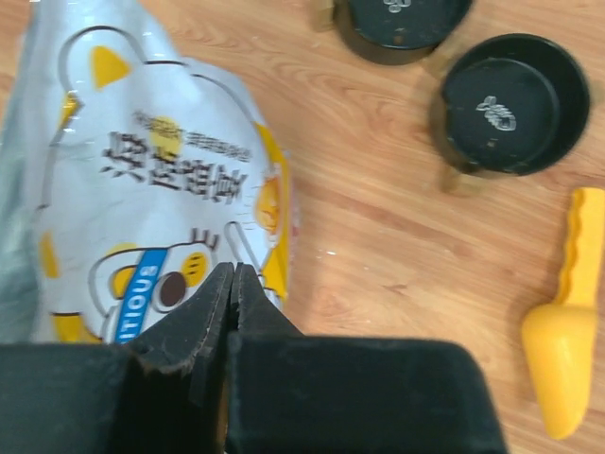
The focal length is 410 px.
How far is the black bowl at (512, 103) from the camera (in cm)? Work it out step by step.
Real size ≈ 13.5 cm
Opposite edges: (437, 101), (589, 107)
Size in pixels = √((589 - 437)² + (107 - 101)²) = 152 px
Depth = focal length · real size / size in pixels = 410 · 13.5 / 152 = 36.4 cm
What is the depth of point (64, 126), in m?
0.175
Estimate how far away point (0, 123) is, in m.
0.466
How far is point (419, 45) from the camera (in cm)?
36.6
